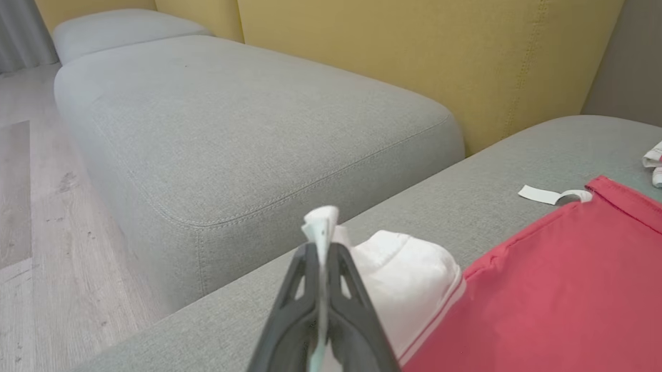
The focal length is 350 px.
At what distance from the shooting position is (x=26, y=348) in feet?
1.998

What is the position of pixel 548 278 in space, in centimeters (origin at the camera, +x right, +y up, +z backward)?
(15.2, -6.4, -24.0)

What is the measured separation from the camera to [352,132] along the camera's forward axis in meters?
0.543

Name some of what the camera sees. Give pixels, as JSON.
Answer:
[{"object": "white sleeve", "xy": [405, 275]}]

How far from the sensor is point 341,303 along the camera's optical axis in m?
0.079

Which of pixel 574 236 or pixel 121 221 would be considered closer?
pixel 574 236

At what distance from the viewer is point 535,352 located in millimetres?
192

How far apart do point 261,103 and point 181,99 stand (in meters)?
0.160

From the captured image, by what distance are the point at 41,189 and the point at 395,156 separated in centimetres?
119.5

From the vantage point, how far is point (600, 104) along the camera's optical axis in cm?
76.9

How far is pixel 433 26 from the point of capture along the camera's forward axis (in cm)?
69.5

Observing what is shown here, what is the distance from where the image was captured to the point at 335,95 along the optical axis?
646mm

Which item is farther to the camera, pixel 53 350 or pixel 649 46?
pixel 649 46

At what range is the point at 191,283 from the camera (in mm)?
404

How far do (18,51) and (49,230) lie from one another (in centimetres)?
246.9

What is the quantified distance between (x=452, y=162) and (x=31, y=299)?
932mm

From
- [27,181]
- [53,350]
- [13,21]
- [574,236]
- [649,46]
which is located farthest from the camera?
[13,21]

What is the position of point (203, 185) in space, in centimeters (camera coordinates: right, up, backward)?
(-16.0, 0.1, -43.6)
